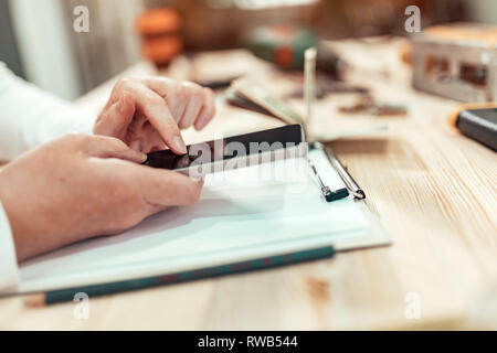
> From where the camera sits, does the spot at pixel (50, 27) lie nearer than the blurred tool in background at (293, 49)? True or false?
false
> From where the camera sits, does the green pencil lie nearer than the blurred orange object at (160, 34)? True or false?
true
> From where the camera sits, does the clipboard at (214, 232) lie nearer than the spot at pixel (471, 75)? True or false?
true
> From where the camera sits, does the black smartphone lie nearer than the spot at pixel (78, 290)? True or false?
false
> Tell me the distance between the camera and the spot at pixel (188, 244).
38.7 cm
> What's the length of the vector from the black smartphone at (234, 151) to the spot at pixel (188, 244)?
7.4 cm
